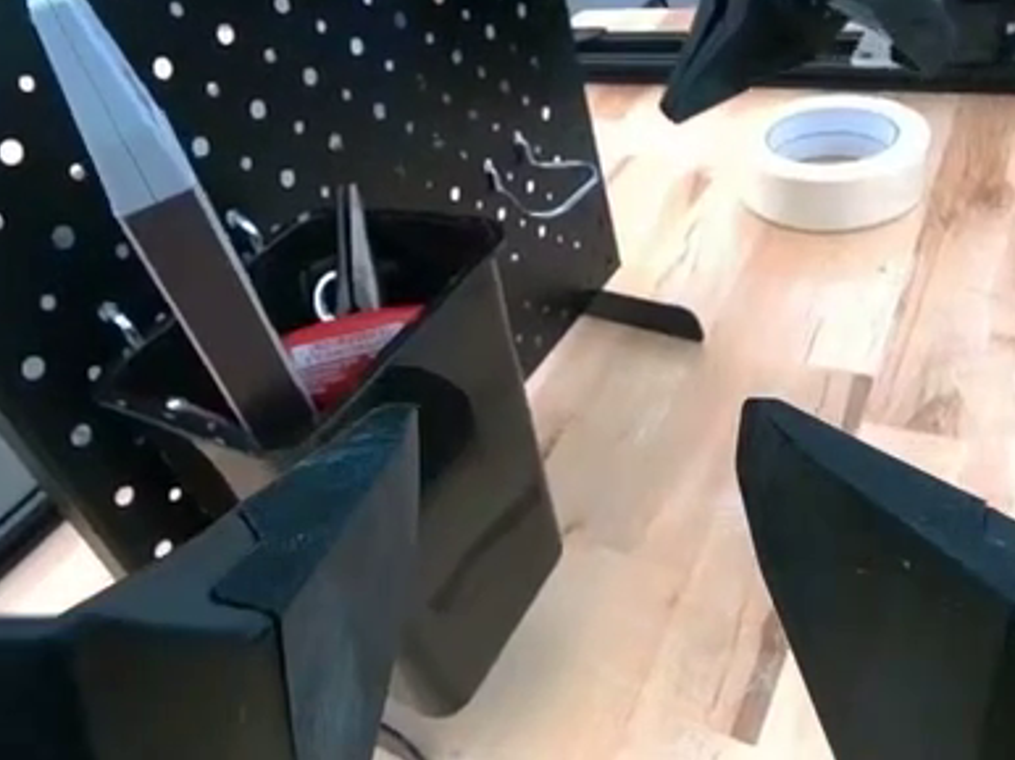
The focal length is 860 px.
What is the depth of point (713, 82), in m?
0.400
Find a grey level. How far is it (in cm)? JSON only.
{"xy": [145, 214], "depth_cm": 15.9}
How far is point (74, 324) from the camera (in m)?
0.234
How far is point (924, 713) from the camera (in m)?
0.068
